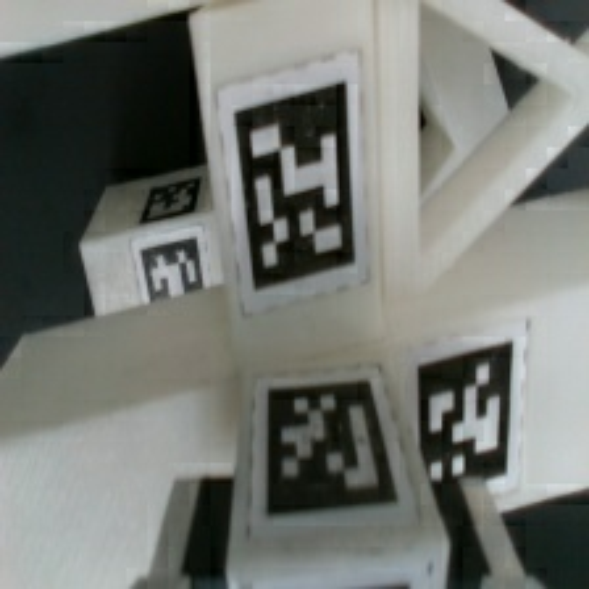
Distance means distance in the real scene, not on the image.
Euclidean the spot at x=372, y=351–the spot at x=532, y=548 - 19 centimetres
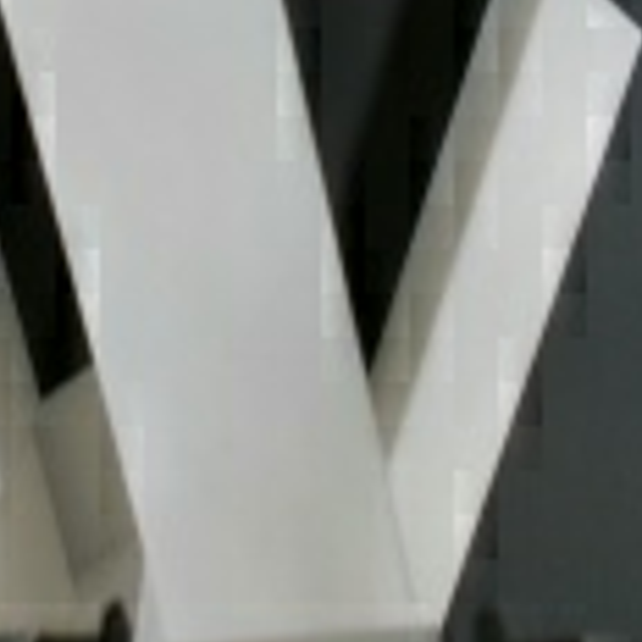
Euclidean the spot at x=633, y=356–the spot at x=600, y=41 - 6 centimetres
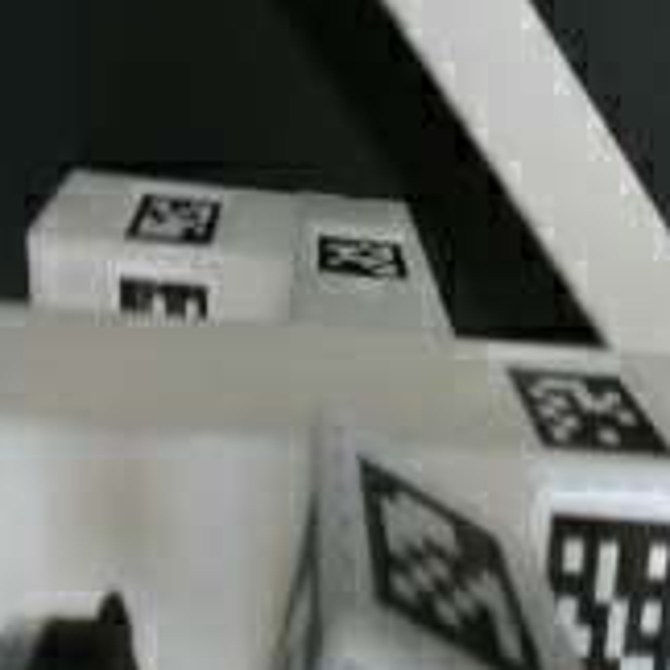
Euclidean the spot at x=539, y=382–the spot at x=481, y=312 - 8 centimetres
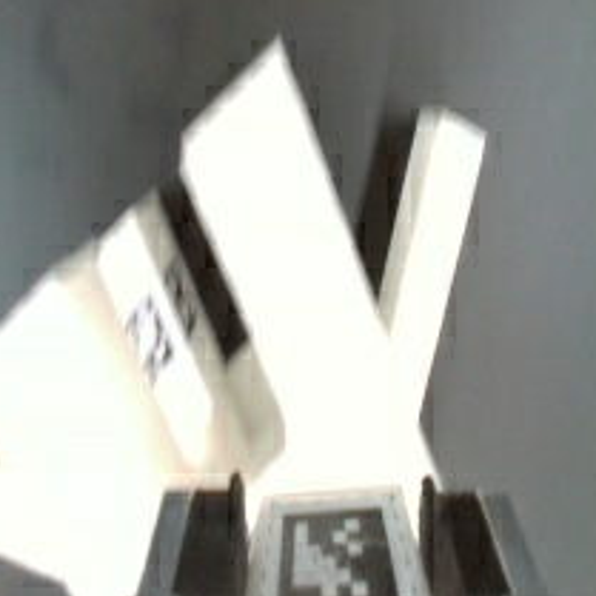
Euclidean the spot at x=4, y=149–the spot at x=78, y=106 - 4 centimetres
